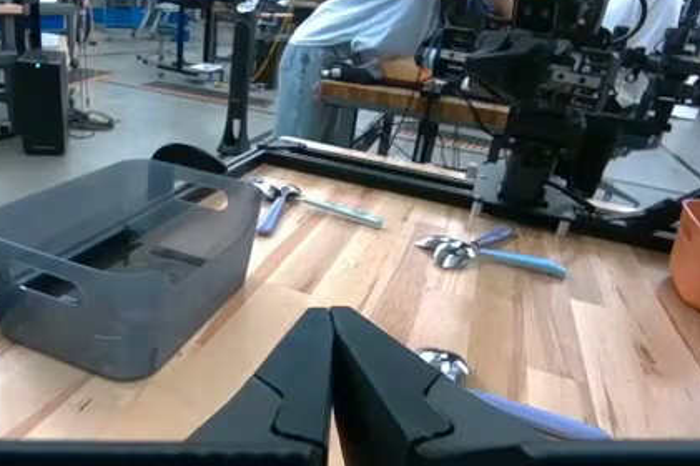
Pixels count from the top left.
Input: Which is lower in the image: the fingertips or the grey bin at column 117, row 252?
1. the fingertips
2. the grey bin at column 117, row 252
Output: 1.
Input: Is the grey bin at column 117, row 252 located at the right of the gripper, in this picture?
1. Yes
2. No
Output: 2.
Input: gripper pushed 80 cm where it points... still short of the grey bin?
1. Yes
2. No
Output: 2.
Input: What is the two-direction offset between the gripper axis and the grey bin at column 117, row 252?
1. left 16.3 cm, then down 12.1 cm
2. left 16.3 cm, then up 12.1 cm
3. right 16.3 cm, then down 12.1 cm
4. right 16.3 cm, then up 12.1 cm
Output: 1.
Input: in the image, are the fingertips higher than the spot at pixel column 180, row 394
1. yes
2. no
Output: 1.
